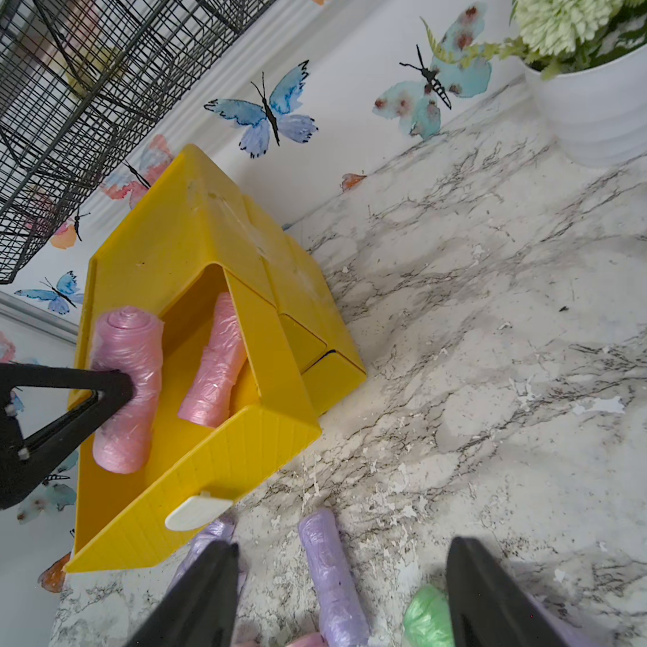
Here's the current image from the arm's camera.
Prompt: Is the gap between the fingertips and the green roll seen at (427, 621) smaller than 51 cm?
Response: yep

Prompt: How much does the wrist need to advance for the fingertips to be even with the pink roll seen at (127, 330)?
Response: 14.3 cm

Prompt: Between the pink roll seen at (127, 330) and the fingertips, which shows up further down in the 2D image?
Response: the fingertips

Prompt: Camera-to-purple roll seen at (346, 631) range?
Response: 31.6 cm

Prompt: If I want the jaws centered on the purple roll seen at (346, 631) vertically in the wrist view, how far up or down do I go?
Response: 24.9 cm down

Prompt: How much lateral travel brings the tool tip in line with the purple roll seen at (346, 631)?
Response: 1.0 cm right

